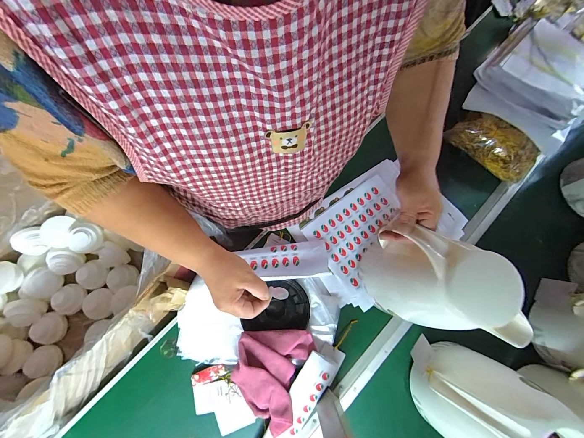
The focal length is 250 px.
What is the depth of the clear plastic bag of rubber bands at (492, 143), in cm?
58.0
